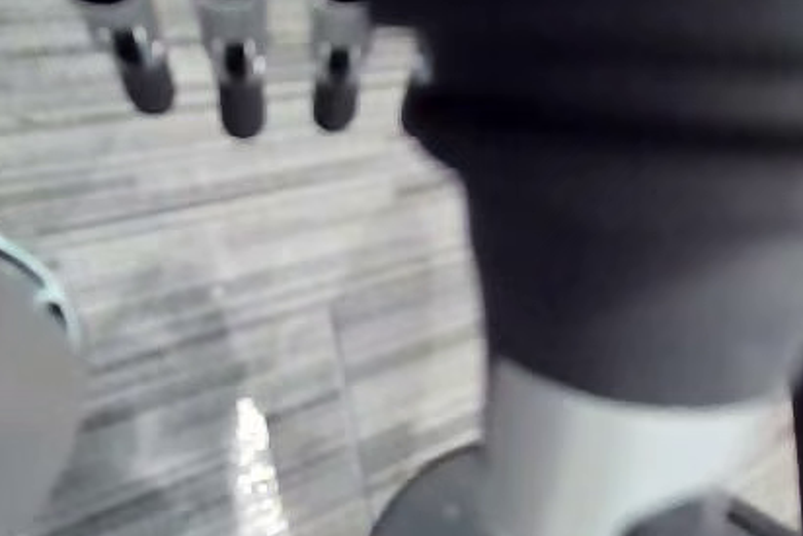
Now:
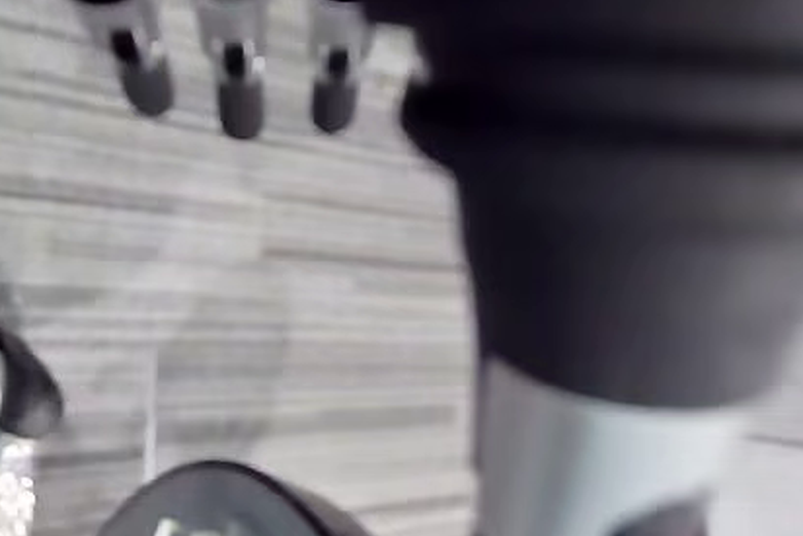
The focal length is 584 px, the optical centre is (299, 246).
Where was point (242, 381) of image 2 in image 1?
[402, 311]
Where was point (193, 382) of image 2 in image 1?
[365, 322]
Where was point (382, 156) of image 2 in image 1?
hidden
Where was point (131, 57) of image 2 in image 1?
on the gripper
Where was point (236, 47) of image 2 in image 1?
on the gripper
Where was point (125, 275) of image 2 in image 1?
[293, 248]
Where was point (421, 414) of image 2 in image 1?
hidden
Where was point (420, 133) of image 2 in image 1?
on the gripper
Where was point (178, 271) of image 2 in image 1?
[332, 233]
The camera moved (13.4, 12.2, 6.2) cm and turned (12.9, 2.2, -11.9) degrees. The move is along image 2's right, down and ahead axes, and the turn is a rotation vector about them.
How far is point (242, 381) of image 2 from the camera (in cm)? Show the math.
Match in image 1: (402, 311)
Lens distortion: small
With the camera's turn undone = (402, 311) rotated by (-12.9, -2.2, 11.9) degrees = (354, 467)
Parallax in x = 354 - 242 = 112 px
Pixels from centre = 354 - 299 = 55 px
Depth = (focal length · move right - pixels from centre · move ahead) / parallax = (584 · 13.4 - 55 · 6.2) / 112 = (7825.6 - 341) / 112 = 7484.6 / 112 = 66.8 cm
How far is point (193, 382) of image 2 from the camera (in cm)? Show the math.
Match in image 1: (365, 322)
Lens distortion: small
With the camera's turn undone = (365, 322) rotated by (-12.9, -2.2, 11.9) degrees = (313, 471)
Parallax in x = 313 - 193 = 120 px
Pixels from centre = 313 - 299 = 14 px
Depth = (focal length · move right - pixels from centre · move ahead) / parallax = (584 · 13.4 - 14 · 6.2) / 120 = (7825.6 - 86.8) / 120 = 7738.8 / 120 = 64.5 cm
